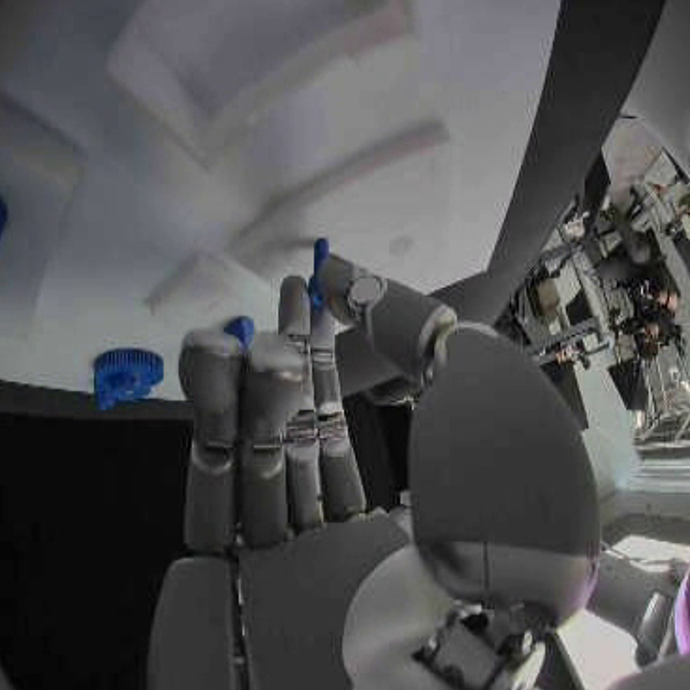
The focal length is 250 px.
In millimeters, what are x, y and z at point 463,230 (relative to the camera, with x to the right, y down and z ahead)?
(83, -68, 163)

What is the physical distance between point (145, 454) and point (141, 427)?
3.8 cm

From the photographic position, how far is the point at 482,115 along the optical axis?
8.6 cm

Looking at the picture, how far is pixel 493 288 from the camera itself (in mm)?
286

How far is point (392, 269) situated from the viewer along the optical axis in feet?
0.60

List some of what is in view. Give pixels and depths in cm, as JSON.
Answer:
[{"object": "small blue peg", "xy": [320, 250], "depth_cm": 12.3}]

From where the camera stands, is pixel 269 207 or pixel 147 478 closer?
pixel 269 207

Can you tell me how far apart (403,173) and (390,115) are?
0.03 meters

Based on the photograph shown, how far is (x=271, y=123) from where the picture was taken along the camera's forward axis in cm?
7.6

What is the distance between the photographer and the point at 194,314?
0.15m

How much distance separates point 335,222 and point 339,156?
3.2cm

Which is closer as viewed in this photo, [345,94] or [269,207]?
[345,94]

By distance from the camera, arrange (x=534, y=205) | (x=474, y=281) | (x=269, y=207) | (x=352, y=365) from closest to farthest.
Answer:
(x=269, y=207) < (x=534, y=205) < (x=474, y=281) < (x=352, y=365)

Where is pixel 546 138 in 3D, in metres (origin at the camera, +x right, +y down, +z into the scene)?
(0.110, -0.097, 0.097)

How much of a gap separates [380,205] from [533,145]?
0.10 m

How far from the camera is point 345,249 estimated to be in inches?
5.79

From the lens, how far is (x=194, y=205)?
3.62 inches

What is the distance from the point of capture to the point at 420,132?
0.09 meters
